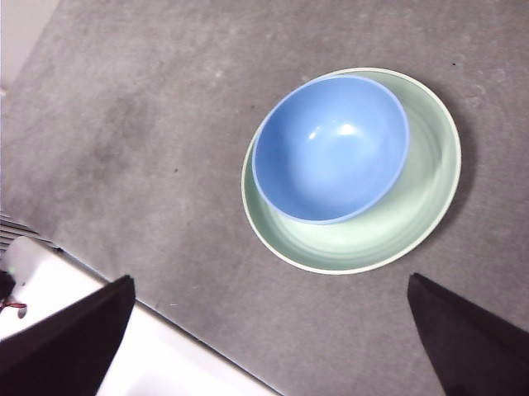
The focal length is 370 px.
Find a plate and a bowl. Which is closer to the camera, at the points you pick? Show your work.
Plate: pixel (413, 214), depth ~ 31.5 cm
Bowl: pixel (331, 148), depth ~ 37.2 cm
Depths: 31.5 < 37.2
Answer: plate
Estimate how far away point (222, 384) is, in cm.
34.7
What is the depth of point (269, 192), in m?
0.331
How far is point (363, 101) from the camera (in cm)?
33.8
